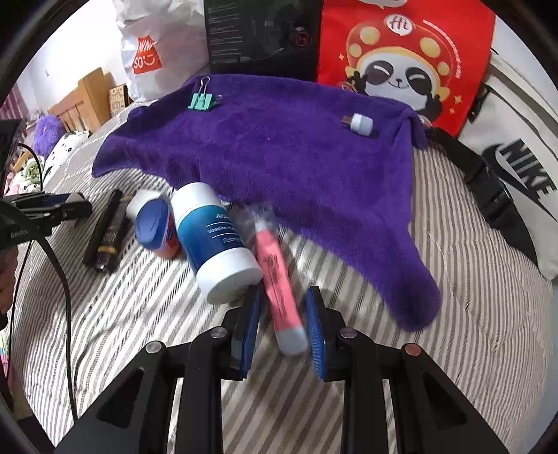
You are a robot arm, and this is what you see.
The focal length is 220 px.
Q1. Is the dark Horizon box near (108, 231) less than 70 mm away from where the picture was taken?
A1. no

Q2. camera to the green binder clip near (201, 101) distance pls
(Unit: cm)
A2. approximately 25 cm

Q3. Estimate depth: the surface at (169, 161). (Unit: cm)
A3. approximately 15 cm

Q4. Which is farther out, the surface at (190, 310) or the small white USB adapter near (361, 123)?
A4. the small white USB adapter near (361, 123)

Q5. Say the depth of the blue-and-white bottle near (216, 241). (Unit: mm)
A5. approximately 110 mm

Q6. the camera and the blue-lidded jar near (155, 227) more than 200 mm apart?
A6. no

